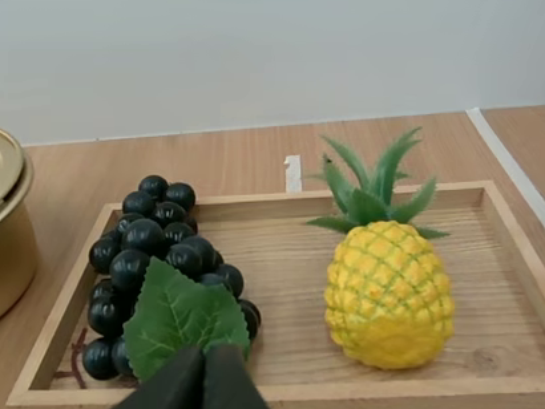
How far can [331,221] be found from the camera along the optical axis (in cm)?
28.1

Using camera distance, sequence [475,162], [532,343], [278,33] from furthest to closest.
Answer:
[278,33] > [475,162] > [532,343]

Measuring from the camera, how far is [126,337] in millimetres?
209

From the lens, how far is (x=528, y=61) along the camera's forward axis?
1.481 ft

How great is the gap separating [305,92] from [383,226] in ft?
0.828

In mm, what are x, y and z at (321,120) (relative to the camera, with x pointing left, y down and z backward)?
(-45, -78, -485)

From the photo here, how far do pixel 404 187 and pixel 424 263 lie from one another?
0.398 ft

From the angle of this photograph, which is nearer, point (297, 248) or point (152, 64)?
point (297, 248)

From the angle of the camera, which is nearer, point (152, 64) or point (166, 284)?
point (166, 284)

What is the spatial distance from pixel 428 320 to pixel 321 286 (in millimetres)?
83

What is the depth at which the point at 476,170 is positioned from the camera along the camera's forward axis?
393 mm

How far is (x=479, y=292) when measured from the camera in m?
0.278

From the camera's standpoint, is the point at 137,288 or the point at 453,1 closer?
the point at 137,288

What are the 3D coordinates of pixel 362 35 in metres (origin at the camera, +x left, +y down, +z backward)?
(-0.076, -0.143, -0.442)

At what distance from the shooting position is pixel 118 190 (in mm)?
420

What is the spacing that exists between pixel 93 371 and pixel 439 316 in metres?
0.159

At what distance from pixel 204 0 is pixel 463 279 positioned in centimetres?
29.9

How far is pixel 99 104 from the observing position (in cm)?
48.0

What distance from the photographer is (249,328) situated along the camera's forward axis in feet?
0.820

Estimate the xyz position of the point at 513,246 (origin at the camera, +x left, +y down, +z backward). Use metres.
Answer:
(-0.136, 0.024, -0.290)

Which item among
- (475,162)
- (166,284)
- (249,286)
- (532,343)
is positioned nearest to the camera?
(166,284)

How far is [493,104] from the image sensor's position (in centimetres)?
47.3

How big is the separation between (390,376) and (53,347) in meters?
0.169
